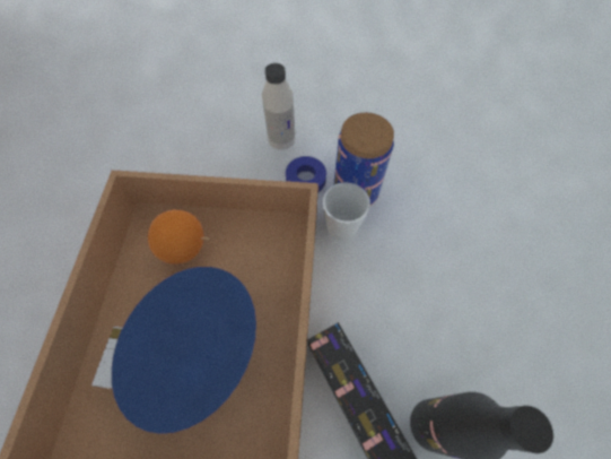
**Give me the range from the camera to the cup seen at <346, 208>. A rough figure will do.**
577 millimeters

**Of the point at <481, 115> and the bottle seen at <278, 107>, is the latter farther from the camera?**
No

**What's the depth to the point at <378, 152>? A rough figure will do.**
474 millimeters

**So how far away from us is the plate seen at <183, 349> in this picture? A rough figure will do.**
451 millimeters

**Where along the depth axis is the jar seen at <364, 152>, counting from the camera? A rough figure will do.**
473 millimeters

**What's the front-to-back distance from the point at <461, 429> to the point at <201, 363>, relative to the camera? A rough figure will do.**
119 millimeters

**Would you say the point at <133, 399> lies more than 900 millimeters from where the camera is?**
No

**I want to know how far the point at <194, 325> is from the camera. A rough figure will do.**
464 millimeters

